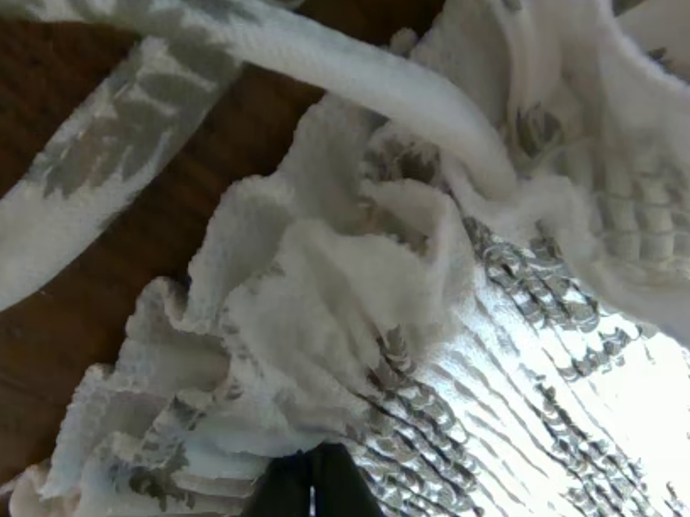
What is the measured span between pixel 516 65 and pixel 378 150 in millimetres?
23

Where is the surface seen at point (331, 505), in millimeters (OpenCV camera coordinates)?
(-2, 32, 69)

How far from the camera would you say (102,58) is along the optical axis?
0.06 metres

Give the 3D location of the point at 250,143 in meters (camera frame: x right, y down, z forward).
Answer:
(-0.012, -0.015, 0.071)

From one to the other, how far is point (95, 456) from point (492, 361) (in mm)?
66

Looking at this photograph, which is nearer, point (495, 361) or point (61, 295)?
point (61, 295)

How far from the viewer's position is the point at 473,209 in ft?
0.28

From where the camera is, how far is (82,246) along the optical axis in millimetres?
65

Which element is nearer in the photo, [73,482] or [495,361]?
[73,482]

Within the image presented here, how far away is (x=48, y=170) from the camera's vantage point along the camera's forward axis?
0.06 metres

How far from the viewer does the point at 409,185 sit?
0.260ft

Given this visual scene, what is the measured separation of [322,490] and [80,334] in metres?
0.04

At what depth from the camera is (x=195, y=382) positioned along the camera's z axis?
7.7 centimetres

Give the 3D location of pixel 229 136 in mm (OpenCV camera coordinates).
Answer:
(-15, -15, 70)

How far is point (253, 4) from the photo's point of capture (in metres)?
0.06

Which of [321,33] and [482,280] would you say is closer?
[321,33]

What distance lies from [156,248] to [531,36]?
2.32 inches

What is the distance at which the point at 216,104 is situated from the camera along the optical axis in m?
0.07

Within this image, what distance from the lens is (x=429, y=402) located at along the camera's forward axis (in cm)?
9.4

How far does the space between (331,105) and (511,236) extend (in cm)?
3.6
